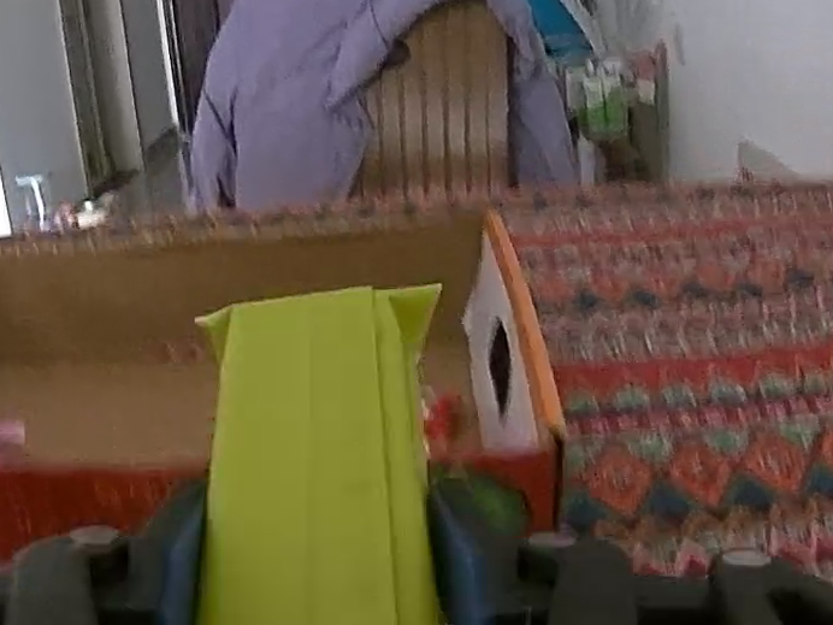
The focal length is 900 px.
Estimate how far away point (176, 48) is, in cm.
485.3
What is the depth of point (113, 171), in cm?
413.0
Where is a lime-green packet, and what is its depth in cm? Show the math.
Location: (320, 501)
Endpoints: (204, 519), (427, 513)
Size in the image = sqrt((427 - 204)^2 + (519 - 513)^2) = 223 px
Actual size: about 3.1 cm
Depth = focal length * actual size / size in the image = 900 * 3.1 / 223 = 12.5 cm
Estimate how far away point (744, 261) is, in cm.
55.6
